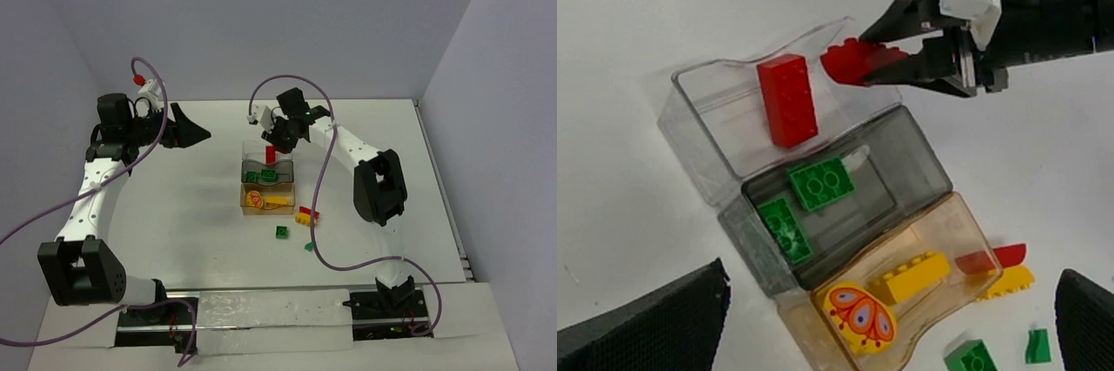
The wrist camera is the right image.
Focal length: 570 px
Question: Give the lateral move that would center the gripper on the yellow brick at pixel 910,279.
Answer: Something like 0.4 centimeters right.

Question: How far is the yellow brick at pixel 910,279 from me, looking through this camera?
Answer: It's 45.1 centimeters away.

